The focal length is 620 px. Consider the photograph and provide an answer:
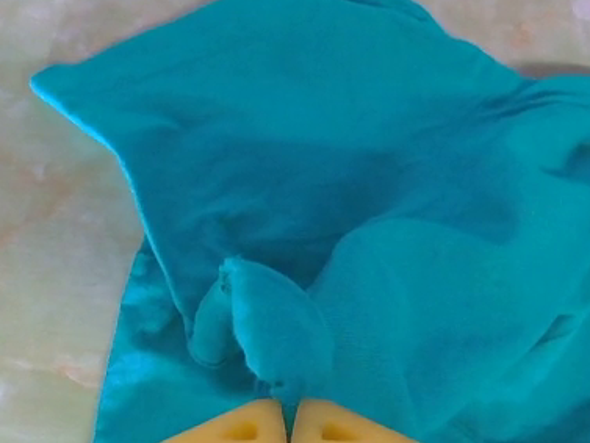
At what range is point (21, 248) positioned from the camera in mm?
213

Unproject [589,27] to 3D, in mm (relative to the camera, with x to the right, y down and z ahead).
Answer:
(140, -92, 291)

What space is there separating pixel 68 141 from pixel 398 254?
12.5cm

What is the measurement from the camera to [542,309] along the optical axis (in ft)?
0.719

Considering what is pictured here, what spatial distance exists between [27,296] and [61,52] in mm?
91

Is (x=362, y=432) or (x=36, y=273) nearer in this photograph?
(x=362, y=432)

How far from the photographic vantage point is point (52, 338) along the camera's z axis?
0.210 meters

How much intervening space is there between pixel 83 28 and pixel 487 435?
0.216 m

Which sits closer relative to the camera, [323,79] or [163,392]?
[163,392]

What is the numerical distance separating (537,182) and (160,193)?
0.464 ft

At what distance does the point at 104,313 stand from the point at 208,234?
0.046 m

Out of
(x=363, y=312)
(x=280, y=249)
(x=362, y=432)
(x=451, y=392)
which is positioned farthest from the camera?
(x=280, y=249)

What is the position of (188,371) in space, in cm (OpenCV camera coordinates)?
(-3.7, 5.1, 21.2)

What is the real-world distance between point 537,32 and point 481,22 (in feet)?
0.095

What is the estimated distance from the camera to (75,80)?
221mm

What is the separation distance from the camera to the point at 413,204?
233mm

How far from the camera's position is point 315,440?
3.07 inches

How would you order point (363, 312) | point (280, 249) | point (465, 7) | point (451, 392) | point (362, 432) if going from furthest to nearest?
point (465, 7), point (280, 249), point (451, 392), point (363, 312), point (362, 432)

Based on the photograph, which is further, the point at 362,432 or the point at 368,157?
the point at 368,157

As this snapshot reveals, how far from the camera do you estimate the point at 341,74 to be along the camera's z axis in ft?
0.799

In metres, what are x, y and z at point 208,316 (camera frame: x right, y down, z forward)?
(-0.028, 0.031, 0.202)

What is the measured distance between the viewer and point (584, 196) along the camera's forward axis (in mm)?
240

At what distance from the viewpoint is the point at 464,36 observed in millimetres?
273
